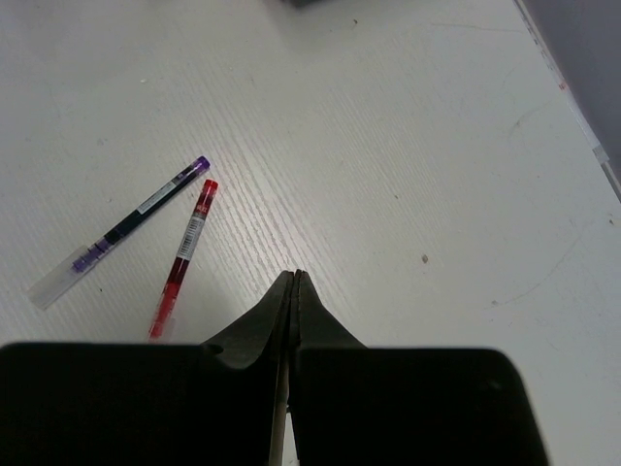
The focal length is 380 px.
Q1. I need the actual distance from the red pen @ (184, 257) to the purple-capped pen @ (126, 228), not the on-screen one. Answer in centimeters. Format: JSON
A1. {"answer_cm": 4.3}

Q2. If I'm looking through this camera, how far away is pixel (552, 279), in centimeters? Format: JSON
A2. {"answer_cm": 33.6}

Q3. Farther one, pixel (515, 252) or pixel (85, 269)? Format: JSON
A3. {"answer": "pixel (515, 252)"}

